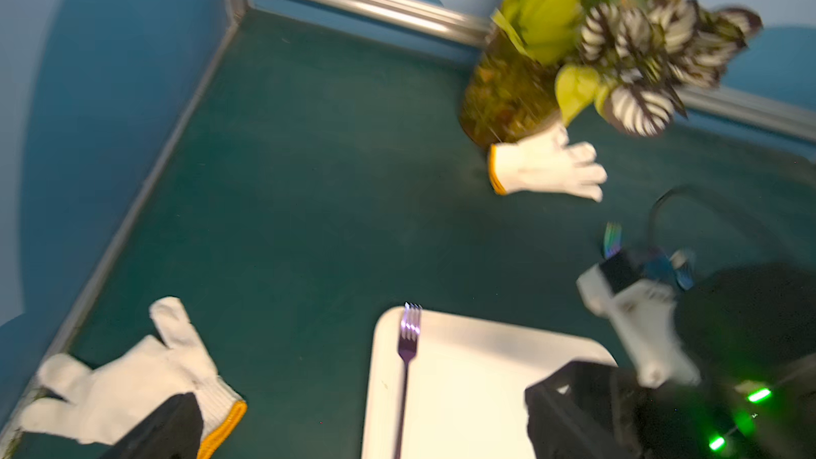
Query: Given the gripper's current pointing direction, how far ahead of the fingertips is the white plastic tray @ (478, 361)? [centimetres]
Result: Still 21.5 cm.
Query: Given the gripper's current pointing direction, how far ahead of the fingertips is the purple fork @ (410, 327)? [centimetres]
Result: Still 23.3 cm.
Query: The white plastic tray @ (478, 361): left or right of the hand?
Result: The answer is right.
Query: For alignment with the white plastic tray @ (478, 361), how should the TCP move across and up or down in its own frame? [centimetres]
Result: The gripper should go 13.3 cm to the right and 25.1 cm down.
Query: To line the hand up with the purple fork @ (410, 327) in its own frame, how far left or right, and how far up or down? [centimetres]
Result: The alignment correction needed for the purple fork @ (410, 327) in the tool frame is 5.3 cm to the right and 21.9 cm down.
